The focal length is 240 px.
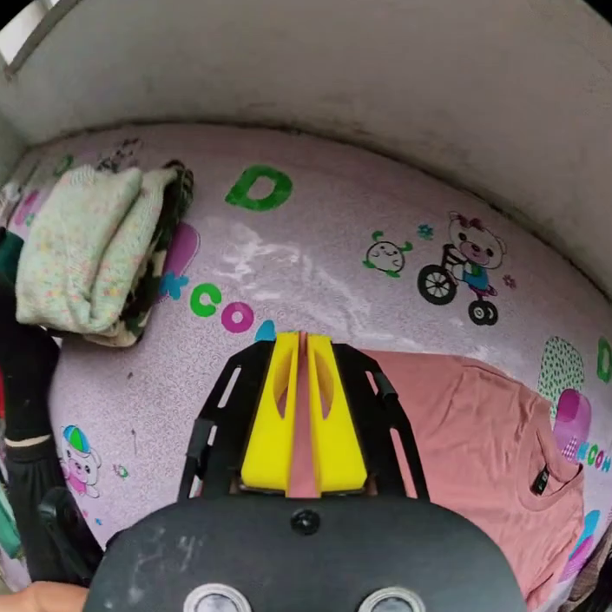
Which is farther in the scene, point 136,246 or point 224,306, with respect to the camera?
point 224,306

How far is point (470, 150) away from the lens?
284mm

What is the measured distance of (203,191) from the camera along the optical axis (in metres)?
0.355

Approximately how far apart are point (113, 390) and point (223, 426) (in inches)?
12.72

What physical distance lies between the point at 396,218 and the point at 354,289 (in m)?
0.133

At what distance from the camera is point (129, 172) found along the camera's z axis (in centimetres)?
23.5

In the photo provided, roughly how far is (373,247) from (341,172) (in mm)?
146

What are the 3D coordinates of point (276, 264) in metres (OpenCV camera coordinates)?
(-0.038, -0.054, 0.310)

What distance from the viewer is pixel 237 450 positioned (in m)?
0.060

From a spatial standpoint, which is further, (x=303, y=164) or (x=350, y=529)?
(x=303, y=164)

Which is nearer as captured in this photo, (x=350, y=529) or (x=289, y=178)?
(x=350, y=529)

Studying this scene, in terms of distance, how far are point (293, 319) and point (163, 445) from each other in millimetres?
233

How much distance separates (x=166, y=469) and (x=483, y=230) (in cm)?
58.0

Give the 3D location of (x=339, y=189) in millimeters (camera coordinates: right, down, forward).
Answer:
(51, -177, 346)

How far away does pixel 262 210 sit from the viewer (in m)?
0.337

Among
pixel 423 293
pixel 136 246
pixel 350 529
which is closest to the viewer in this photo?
pixel 350 529

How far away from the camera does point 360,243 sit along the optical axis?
1.039ft

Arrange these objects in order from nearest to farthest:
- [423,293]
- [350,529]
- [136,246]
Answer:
1. [350,529]
2. [136,246]
3. [423,293]

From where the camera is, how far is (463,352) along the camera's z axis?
26.9 centimetres

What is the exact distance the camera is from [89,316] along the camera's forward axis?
189 millimetres

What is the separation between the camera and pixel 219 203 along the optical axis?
34.5 centimetres

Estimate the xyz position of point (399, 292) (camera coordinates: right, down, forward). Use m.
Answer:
(0.118, -0.018, 0.295)

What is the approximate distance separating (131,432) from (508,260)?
616 mm
